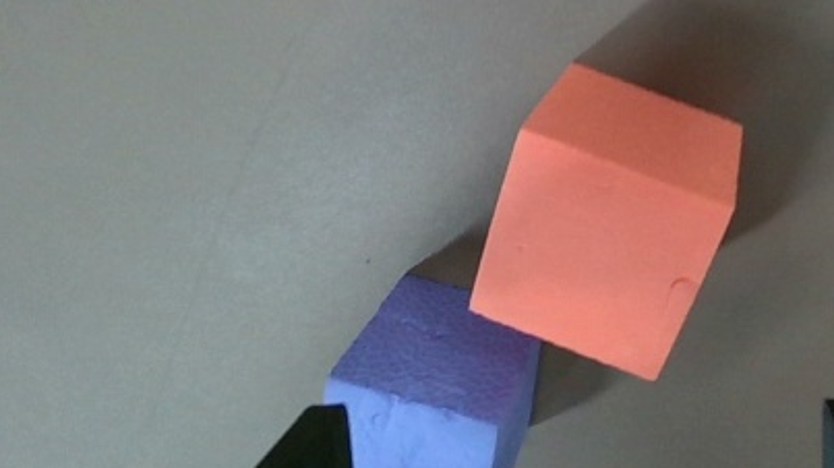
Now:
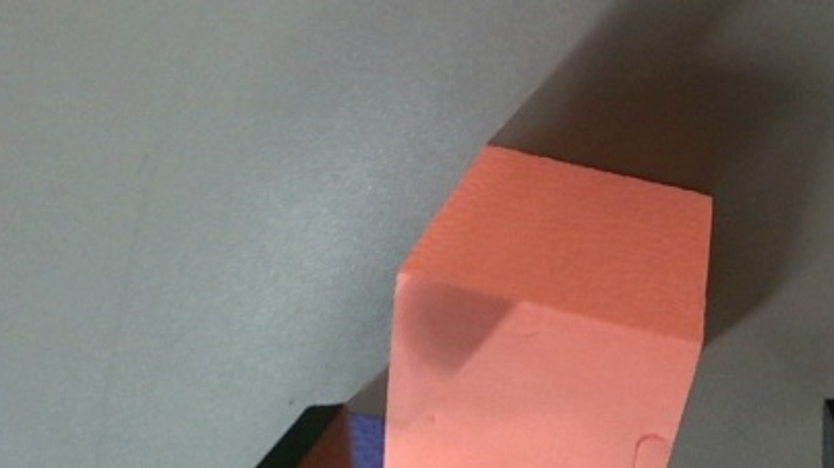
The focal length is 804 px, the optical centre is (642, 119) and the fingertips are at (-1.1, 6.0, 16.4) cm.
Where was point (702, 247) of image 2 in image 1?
[735, 154]
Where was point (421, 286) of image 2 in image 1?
[531, 141]
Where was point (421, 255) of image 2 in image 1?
[533, 122]
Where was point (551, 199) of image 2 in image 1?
[623, 104]
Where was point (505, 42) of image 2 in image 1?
out of view
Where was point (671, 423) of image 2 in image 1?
[700, 271]
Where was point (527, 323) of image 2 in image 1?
[608, 178]
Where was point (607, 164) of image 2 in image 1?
[664, 90]
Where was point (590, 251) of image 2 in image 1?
[653, 142]
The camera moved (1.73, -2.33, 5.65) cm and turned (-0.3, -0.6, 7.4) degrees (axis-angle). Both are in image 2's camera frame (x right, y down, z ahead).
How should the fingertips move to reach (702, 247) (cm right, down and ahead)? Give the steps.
Same point in image 1: (735, 154)
Lens distortion: small
Corrected for the turn = (735, 154) rotated by (0.3, 0.6, -7.4) degrees = (747, 137)
Disparity in y = 137 - 247 = -110 px
Pixels from centre = 137 - 119 = 18 px
Depth = (focal length * move down - pixels from centre * move ahead) / disparity = (804 * (-2.33) - 18 * 5.65) / (-110) = (-1873.32 - 101.7) / (-110) = -1975.02 / (-110) = 18.0 cm
Right of the camera = (x - centre x) * depth / focal length = (702 - 642) * 18.0 / 804 = 1.3 cm
Down from the camera = (y - centre y) * depth / focal length = (247 - 119) * 18.0 / 804 = 2.9 cm
Offset = (right, down, depth) - fingertips = (1.3, 2.9, 18.0) - (-1.1, 6.0, 16.4) = (2.4, -3.1, 1.6) cm
Would the fingertips close on that exact spot? no
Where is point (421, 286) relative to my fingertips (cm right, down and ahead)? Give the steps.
Same point in image 1: (531, 141)
Lens distortion: small
Corrected for the turn = (531, 141) rotated by (0.3, 0.6, -7.4) degrees = (543, 150)
Disparity in y = 150 - 286 = -136 px
Pixels from centre = 150 - 119 = 31 px
Depth = (focal length * move down - pixels from centre * move ahead) / disparity = (804 * (-2.33) - 31 * 5.65) / (-136) = (-1873.32 - 175.15) / (-136) = -2048.47 / (-136) = 15.1 cm
Right of the camera = (x - centre x) * depth / focal length = (421 - 642) * 15.1 / 804 = -4.2 cm
Down from the camera = (y - centre y) * depth / focal length = (286 - 119) * 15.1 / 804 = 3.1 cm
Offset = (right, down, depth) - fingertips = (-4.2, 3.1, 15.1) - (-1.1, 6.0, 16.4) = (-3.1, -2.9, -1.3) cm
Would the fingertips close on that exact spot? no
